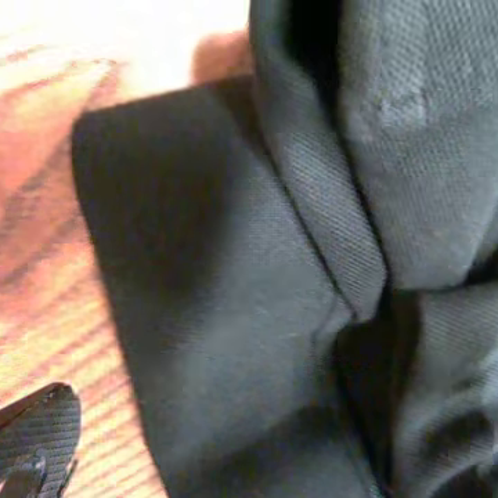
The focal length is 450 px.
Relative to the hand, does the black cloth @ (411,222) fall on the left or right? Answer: right
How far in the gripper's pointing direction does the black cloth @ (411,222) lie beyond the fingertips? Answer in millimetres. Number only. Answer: 24
